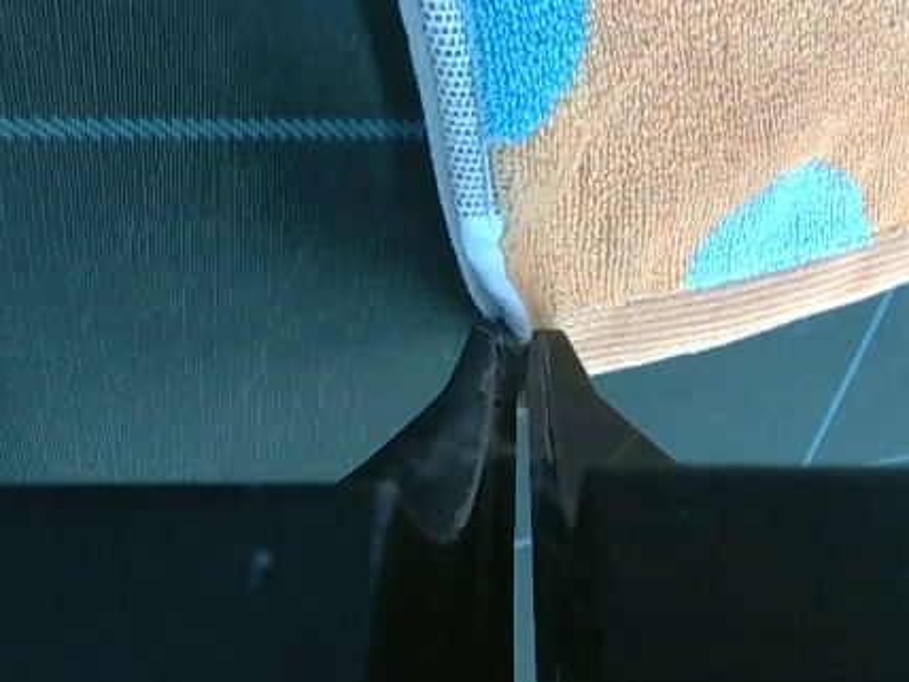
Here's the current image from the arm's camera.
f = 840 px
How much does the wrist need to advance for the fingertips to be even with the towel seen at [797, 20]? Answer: 3.6 centimetres
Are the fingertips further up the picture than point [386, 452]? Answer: yes
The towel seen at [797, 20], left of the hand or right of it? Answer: right
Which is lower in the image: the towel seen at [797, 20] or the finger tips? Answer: the finger tips
